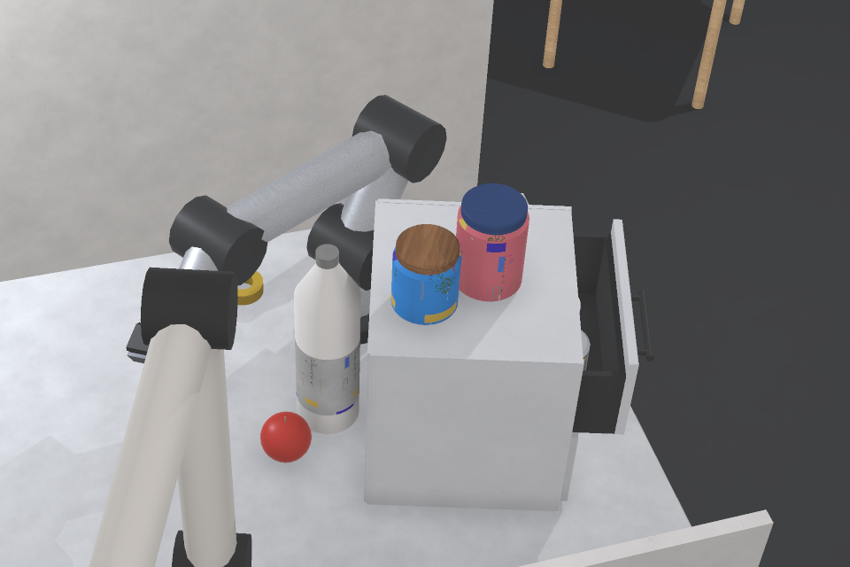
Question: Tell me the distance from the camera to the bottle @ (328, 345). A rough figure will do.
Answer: The camera depth at the bottle @ (328, 345) is 7 ft.

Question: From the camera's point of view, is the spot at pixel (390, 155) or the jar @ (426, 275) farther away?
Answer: Comparing the spot at pixel (390, 155) and the jar @ (426, 275), the more distant object is the spot at pixel (390, 155).

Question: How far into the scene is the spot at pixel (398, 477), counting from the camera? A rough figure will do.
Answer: The spot at pixel (398, 477) appears at a camera distance of 7 ft.

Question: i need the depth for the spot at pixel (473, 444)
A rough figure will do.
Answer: Seen from the camera, the spot at pixel (473, 444) lies at a depth of 6 ft.

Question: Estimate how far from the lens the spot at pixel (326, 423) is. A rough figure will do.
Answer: The spot at pixel (326, 423) appears at a camera distance of 7 ft.

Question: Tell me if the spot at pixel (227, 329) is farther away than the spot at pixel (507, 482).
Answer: no

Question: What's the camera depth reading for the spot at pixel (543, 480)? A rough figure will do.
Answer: By my estimate, the spot at pixel (543, 480) is 7 ft from the camera.

